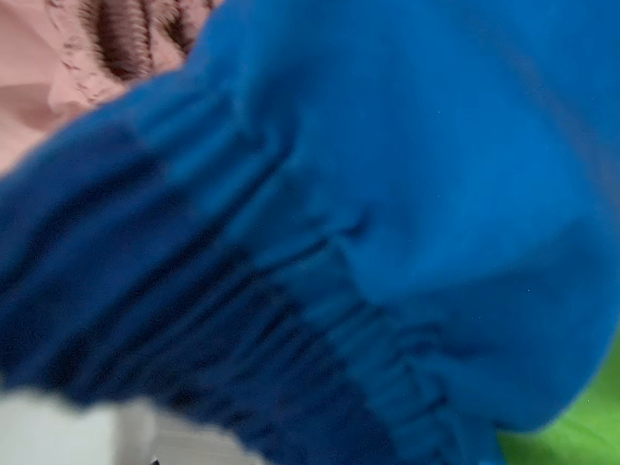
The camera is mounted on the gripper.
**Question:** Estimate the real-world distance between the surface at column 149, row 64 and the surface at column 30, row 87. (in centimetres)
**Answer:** 7.0

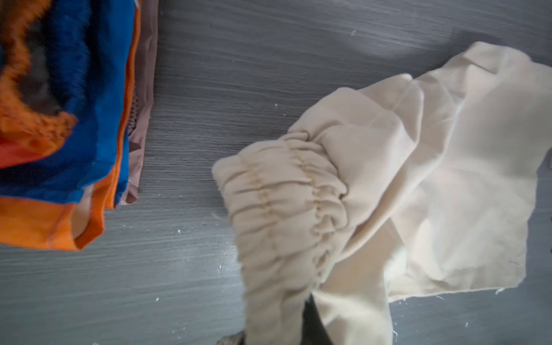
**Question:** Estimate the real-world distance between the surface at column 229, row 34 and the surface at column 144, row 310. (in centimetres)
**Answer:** 27.2

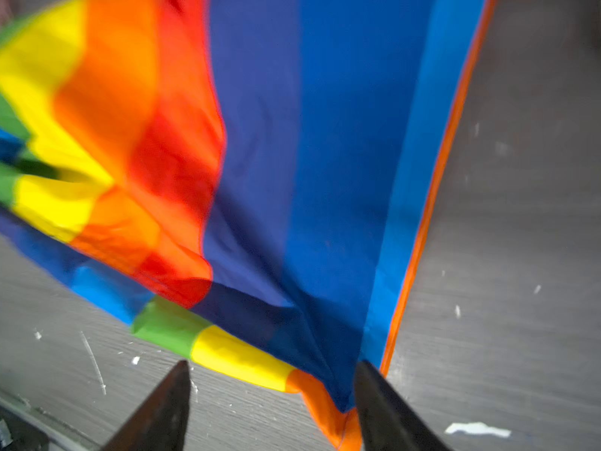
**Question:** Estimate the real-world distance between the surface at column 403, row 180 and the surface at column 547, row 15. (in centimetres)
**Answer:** 10.7

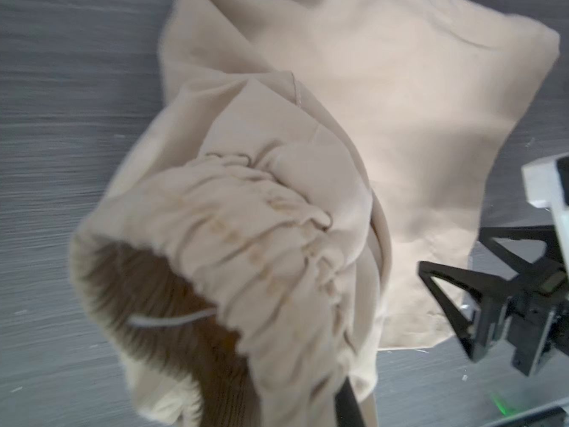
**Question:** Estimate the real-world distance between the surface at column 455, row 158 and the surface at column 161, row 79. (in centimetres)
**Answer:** 26.1

